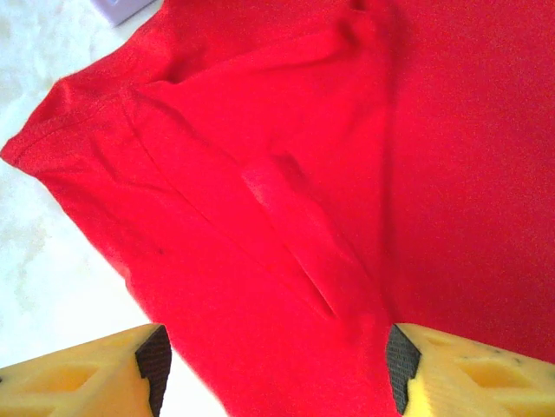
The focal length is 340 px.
Prompt: Where along the depth axis is pixel x=29, y=257, counting from the camera?
Response: 0.224 m

Prompt: I'd like the distance from the camera to pixel x=366, y=349.
Response: 0.176 m

Prompt: Along the viewing direction, how far away is pixel x=144, y=81?
Response: 0.231 m

Prompt: Guess how far pixel x=415, y=55 is from the lens.
Response: 0.223 m

Prompt: How far does pixel x=171, y=331 lie from the point of view of this shot?
Response: 0.190 m

Prompt: I want to know how far pixel x=482, y=264 is from the camera.
Response: 0.180 m

Prompt: Would you say pixel x=447, y=208 sits under 0.099 m away from the camera?
Response: No

